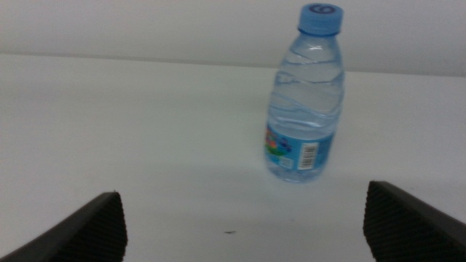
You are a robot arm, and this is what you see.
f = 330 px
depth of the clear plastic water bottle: 28.0 cm
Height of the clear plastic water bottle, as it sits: 17.2 cm
